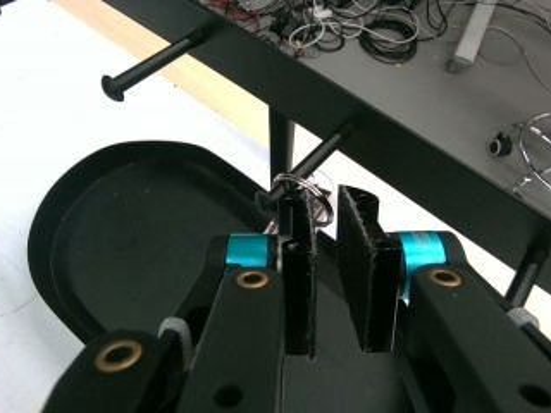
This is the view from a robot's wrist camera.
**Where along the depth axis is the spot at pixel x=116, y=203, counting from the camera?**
12.0 inches

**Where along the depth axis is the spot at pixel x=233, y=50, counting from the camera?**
5.3 inches

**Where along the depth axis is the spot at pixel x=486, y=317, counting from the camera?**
2.2 inches

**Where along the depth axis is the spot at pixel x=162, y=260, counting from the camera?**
11.2 inches

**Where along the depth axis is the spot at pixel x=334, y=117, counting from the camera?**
4.9 inches

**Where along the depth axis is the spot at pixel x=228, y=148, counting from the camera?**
13.2 inches

